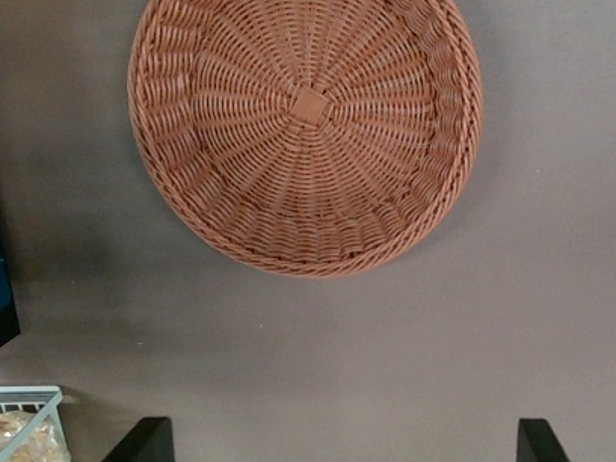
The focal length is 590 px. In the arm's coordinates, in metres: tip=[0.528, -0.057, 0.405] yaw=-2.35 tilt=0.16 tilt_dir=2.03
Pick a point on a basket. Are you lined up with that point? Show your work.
Basket: at (307, 94)
Where the gripper would land: (399, 164)
Offset right in the picture: about -0.081 m
Offset up in the picture: about 0.063 m
Picture right, in the arm's axes = (cos(yaw), sin(yaw)) = (cos(-2.35), sin(-2.35)) = (-0.703, -0.711)
Picture up, in the arm's axes = (-sin(yaw), cos(yaw)) = (0.711, -0.703)
Move = offset right * picture right + offset up * picture up = -0.081 * (-0.703, -0.711) + 0.063 * (0.711, -0.703) = (0.102, 0.013) m
Target = tip + move = (0.528, -0.057) + (0.102, 0.013) = (0.630, -0.044) m
Length of the move = sqrt(0.102^2 + 0.013^2) = 0.103 m
Lined up (within 0.02 m)? 0.103 >= 0.02, so no
